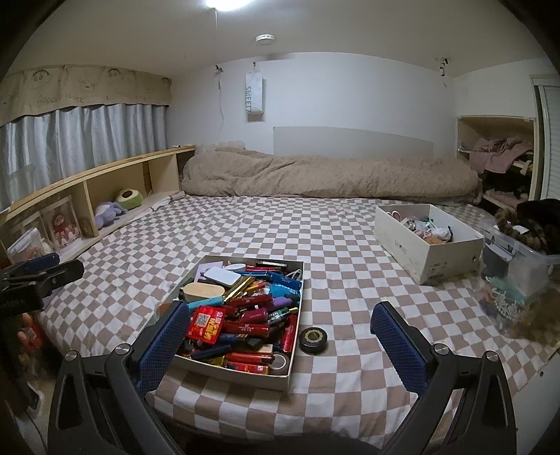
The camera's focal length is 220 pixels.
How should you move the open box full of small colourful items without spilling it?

Keep it level and move slowly.

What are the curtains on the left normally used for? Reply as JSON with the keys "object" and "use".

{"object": "curtains", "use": "covering a window to block light and give privacy"}

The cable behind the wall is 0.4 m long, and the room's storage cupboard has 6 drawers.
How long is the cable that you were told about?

0.4 m

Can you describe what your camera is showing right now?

A room with a checkered surface holding an open box packed with small colourful items, a round black object beside it and another open white box further back, with wooden shelves and curtains on the left.

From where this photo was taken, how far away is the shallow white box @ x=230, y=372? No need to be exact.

about 23 cm

